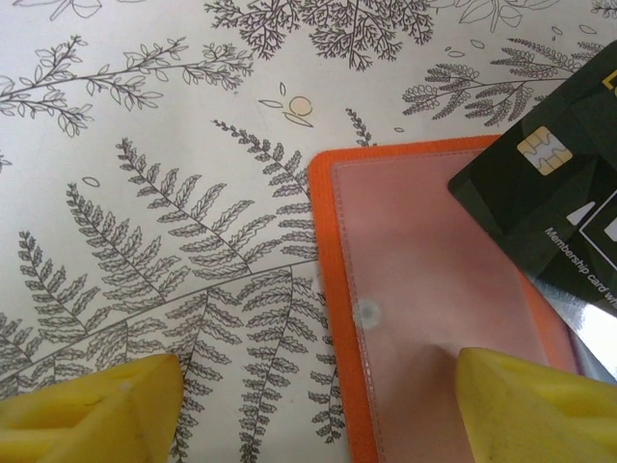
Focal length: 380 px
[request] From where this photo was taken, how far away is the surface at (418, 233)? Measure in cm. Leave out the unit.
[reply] 11.5
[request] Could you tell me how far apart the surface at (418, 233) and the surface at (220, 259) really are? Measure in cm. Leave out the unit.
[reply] 6.0
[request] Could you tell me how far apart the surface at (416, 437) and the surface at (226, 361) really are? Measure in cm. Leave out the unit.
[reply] 5.6
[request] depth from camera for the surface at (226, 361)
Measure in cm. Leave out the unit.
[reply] 10.3
